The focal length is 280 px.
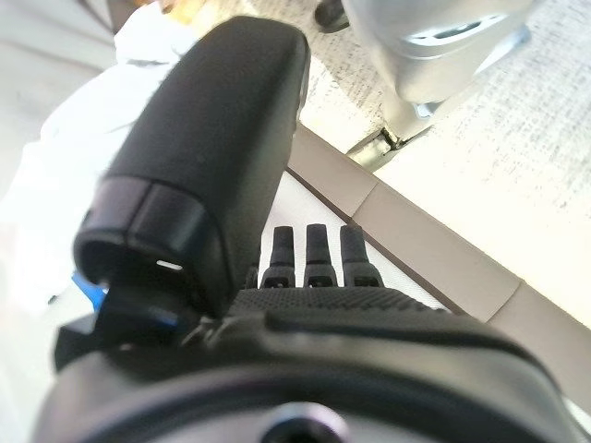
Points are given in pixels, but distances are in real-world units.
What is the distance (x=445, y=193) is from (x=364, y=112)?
25.7cm

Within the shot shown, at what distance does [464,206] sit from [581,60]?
0.31 meters

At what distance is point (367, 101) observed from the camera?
649 mm

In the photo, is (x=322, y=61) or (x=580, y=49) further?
(x=322, y=61)

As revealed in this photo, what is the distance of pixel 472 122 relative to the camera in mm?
534

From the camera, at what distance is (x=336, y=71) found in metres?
0.66

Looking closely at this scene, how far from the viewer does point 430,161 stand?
1.859 feet

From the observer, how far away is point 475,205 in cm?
55.7

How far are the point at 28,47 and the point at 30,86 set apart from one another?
9.3cm

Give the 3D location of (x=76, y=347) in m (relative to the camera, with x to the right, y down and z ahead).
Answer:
(-0.040, 0.026, 0.057)

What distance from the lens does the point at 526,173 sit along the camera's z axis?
0.52 m

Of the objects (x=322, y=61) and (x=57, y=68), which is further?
(x=322, y=61)

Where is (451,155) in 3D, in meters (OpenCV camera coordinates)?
(0.352, -0.128, 0.554)

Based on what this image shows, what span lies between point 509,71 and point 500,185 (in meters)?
0.21

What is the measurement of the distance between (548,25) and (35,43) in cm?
89.4

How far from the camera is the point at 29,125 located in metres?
0.41

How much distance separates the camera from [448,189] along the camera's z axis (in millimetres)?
566

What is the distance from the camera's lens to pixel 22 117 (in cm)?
40.8

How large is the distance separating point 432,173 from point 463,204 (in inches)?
3.41

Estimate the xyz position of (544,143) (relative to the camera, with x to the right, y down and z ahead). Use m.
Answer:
(0.497, -0.140, 0.505)
